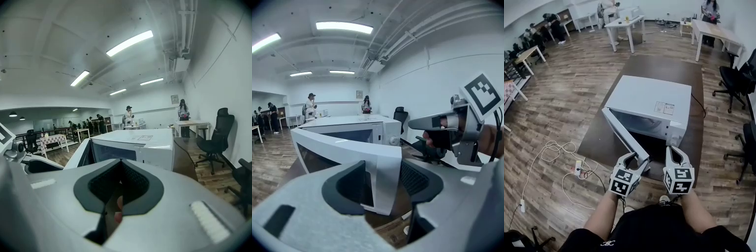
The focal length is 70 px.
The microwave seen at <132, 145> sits 0.26 m from the camera.
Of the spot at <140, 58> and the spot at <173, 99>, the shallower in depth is the spot at <140, 58>.
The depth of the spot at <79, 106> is 3.93 m.
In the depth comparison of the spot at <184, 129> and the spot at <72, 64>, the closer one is the spot at <72, 64>.
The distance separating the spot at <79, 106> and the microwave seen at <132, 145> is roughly 4.77 m.
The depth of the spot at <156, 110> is 4.76 m.
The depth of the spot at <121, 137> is 0.37 m.
